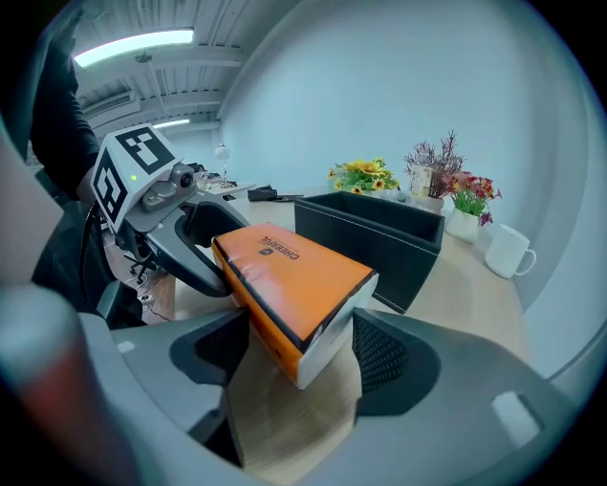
(1) I'd like the distance from the camera to the orange tissue pack at pixel (289, 274). Give it in cm.
Solution: 9.0 cm
(2) Given point (279, 165) and the black container at pixel (370, 236), return the one farther from the camera.
Solution: point (279, 165)
(3) How much more distant from the viewpoint is point (246, 233) than point (301, 276) in cm?
Solution: 3.8 cm
